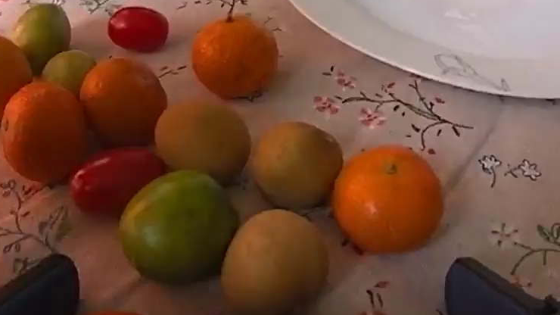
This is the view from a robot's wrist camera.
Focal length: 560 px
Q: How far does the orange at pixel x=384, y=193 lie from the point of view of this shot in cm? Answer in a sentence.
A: Relative to the camera, the orange at pixel x=384, y=193 sits at a depth of 15.2 cm.
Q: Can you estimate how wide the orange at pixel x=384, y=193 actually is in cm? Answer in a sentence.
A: A grasp on the orange at pixel x=384, y=193 requires a jaw opening of about 3.2 cm.
